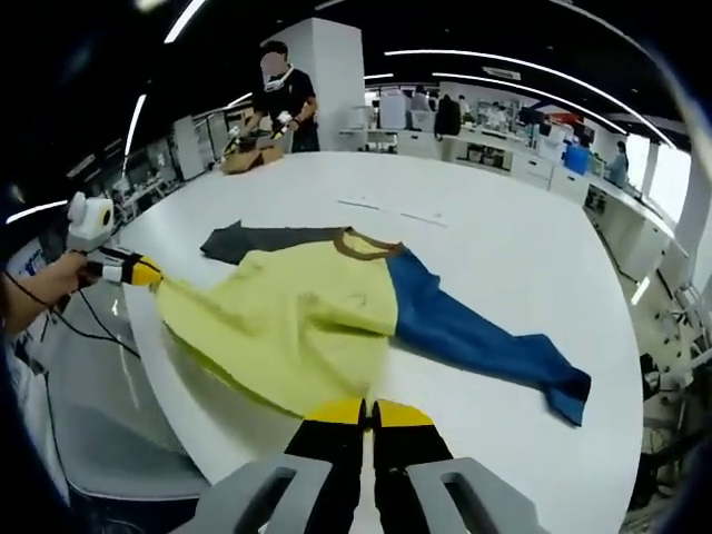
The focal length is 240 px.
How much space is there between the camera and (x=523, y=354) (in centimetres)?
23.0

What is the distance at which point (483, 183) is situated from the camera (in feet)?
2.239

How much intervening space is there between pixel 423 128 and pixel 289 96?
1367 mm

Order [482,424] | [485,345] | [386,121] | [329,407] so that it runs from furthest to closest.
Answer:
[386,121], [485,345], [482,424], [329,407]

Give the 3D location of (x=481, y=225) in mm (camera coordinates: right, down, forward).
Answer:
(254, -138, 459)

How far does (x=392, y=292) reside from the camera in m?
0.317

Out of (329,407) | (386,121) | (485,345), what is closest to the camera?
(329,407)

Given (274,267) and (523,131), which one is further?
(523,131)

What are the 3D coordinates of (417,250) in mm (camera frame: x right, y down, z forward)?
(91, -65, 400)

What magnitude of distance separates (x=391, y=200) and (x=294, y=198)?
0.281 m

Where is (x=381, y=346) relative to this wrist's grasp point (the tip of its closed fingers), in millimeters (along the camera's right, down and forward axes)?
(7, 11, 134)

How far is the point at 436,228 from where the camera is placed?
1.482 feet

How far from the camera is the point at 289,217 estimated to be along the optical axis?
0.534 metres

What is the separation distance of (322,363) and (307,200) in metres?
0.500

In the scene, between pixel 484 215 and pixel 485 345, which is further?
pixel 484 215

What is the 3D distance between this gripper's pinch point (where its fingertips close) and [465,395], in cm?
13.0

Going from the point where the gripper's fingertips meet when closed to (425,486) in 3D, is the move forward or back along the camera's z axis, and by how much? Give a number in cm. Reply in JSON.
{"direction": "back", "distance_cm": 8.3}

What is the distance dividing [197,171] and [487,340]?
20.672ft

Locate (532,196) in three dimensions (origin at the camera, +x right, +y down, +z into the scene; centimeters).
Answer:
(57.3, -31.6, 61.4)

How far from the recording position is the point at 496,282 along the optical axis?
328 millimetres

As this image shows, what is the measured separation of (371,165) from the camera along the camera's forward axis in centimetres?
84.3

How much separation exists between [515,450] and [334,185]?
0.751m

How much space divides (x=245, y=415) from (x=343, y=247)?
0.311 m

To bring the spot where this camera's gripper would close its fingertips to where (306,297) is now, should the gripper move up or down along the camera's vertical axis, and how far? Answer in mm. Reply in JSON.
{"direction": "up", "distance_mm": 43}

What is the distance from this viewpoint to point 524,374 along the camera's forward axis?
213 millimetres

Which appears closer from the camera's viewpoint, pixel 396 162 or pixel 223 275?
pixel 223 275

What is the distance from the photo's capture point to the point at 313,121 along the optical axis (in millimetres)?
1386
